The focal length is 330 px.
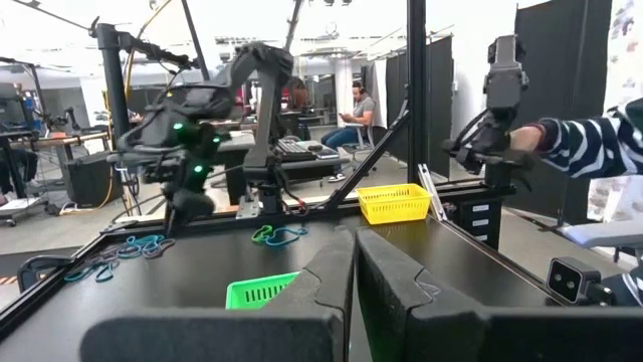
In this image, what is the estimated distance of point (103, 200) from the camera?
3.792 m

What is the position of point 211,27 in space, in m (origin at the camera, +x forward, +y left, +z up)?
(3.663, 1.278, 1.774)

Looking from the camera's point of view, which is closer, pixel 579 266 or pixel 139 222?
pixel 579 266

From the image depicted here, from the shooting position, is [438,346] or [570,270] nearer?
[438,346]

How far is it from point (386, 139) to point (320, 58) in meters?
3.865

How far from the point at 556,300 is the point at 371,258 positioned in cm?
46.4

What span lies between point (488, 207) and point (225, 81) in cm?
70.6

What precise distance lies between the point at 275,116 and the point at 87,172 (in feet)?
12.633

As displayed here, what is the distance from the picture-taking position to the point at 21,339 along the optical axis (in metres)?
0.417

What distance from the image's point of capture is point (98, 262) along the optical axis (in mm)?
622

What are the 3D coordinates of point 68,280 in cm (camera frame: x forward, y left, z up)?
(56.3, 44.7, -16.7)

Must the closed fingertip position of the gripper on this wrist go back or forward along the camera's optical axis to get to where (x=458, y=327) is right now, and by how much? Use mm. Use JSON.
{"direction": "back", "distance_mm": 69}

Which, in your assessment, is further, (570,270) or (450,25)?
(450,25)

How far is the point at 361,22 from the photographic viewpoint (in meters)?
4.188

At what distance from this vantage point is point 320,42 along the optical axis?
4230 millimetres

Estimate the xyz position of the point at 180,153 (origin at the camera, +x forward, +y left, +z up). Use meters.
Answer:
(0.526, 0.233, 0.050)

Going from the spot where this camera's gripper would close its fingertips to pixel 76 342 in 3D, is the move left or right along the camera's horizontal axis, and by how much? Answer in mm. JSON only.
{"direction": "left", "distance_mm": 321}

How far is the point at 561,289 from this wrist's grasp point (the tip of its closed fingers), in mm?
446

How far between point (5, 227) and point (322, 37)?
4122 millimetres

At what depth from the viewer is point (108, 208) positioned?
377.5cm

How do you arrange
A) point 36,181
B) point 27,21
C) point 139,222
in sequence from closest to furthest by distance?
point 139,222 < point 27,21 < point 36,181

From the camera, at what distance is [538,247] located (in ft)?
7.063

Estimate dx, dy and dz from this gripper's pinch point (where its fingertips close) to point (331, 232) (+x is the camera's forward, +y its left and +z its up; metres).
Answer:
(0.575, -0.004, -0.082)

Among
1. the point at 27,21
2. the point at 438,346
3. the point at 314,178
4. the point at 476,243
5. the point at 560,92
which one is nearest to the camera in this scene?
the point at 438,346

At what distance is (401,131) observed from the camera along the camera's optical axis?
782mm

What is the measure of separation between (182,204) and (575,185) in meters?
2.584

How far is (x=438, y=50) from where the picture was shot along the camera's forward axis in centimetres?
359.7
